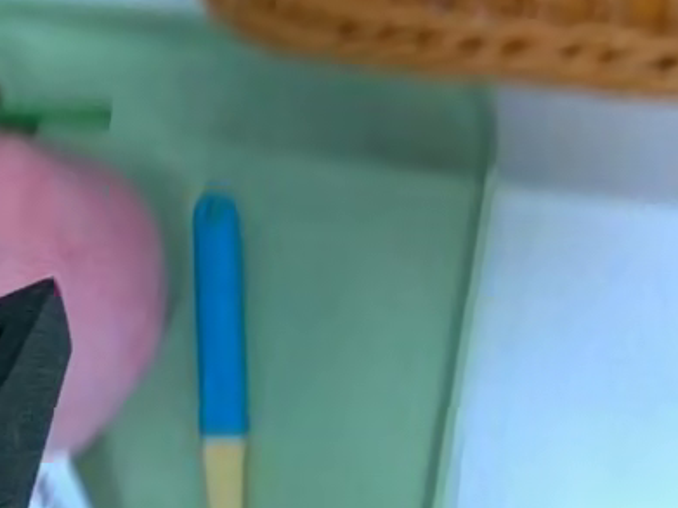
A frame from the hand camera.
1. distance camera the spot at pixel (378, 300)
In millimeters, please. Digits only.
373
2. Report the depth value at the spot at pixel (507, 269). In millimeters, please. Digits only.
370
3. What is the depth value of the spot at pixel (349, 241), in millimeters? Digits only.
379
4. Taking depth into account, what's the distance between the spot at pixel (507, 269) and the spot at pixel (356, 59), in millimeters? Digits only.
100
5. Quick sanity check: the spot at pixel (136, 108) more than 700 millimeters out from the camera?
no
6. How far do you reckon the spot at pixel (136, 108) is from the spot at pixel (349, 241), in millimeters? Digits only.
90
